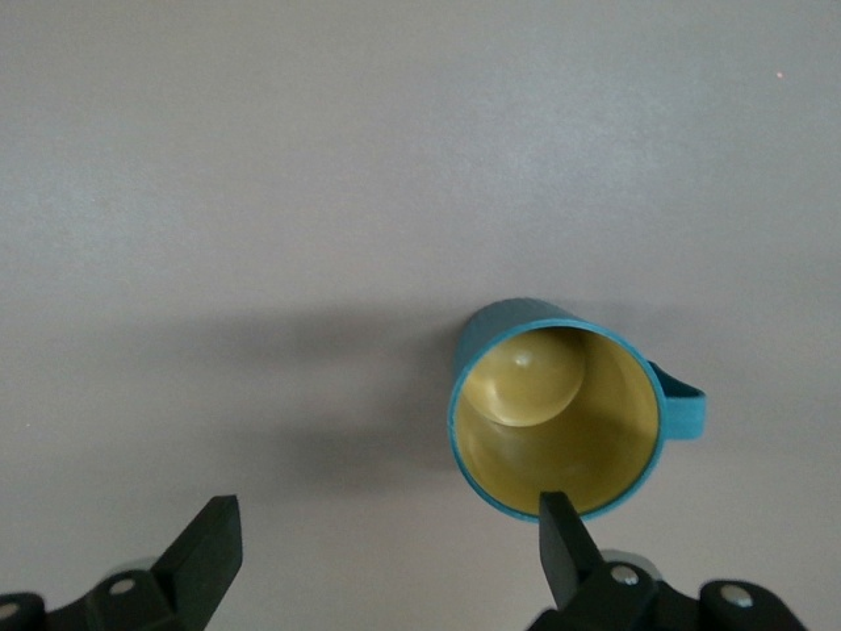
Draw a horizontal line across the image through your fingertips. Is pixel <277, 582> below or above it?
Below.
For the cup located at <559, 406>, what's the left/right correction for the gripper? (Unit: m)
0.087 m right.
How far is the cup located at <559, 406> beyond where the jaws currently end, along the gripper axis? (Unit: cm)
11.7 cm.
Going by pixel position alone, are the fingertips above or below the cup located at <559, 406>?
Below.
